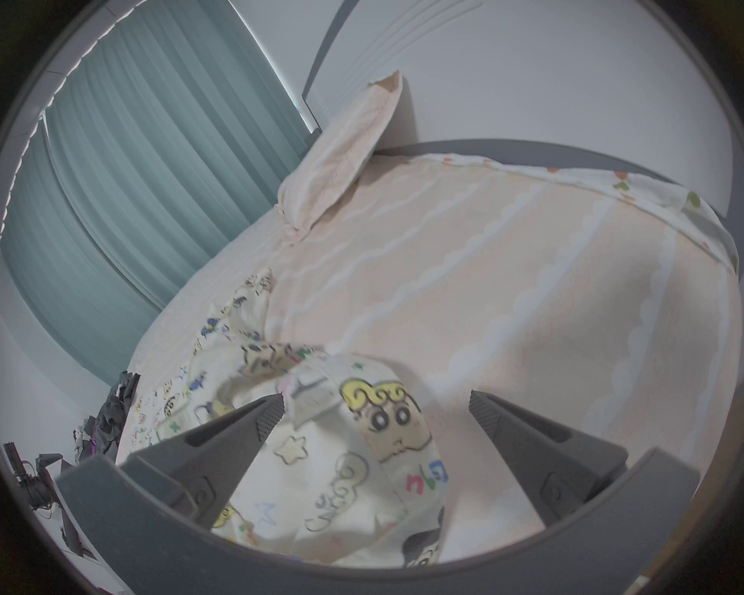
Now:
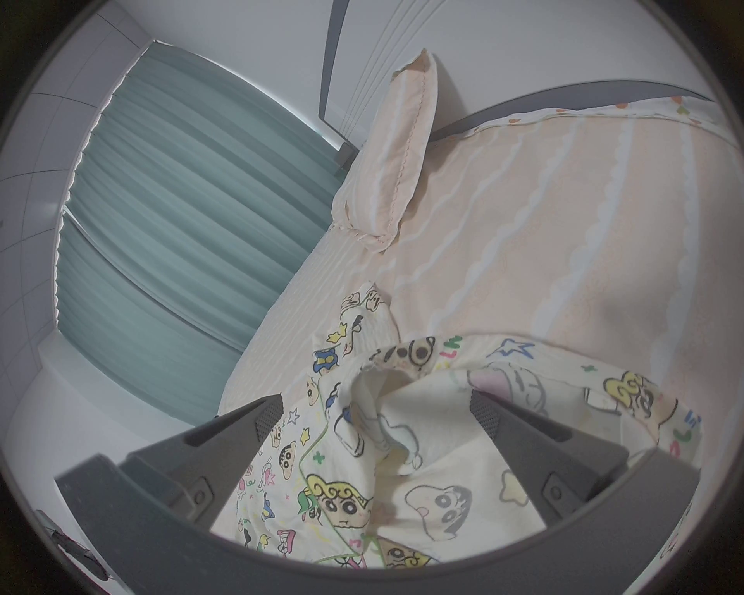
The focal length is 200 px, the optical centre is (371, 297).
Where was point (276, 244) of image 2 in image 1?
[221, 207]
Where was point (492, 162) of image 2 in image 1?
[405, 192]
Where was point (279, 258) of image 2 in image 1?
[220, 222]
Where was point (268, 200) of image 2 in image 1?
[227, 161]
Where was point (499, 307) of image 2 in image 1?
[332, 313]
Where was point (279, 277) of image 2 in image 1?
[215, 241]
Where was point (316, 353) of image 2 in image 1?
[208, 320]
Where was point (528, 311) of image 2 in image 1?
[346, 321]
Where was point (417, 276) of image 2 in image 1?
[300, 273]
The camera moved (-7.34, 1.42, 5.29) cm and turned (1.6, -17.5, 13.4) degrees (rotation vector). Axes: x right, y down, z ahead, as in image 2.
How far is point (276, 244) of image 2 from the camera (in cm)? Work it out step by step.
In image 1: (221, 207)
Lens distortion: too large to triangulate
Depth by eye ≈ 134.5 cm
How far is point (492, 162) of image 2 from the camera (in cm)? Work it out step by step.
In image 1: (405, 192)
Lens distortion: too large to triangulate
Depth by eye ≈ 23.0 cm
